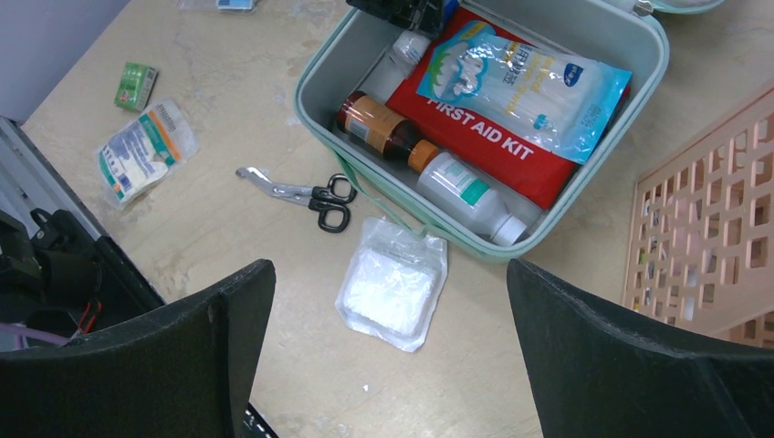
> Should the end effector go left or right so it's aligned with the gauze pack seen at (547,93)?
right
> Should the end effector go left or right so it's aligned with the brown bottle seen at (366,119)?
left
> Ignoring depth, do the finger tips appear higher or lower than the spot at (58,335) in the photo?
higher
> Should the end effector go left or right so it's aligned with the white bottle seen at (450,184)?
right
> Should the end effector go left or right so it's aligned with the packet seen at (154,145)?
left
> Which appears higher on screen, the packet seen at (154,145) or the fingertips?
the packet seen at (154,145)
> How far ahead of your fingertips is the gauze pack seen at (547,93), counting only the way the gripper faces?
around 23.3 centimetres
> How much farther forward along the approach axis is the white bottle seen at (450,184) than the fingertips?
around 16.1 centimetres
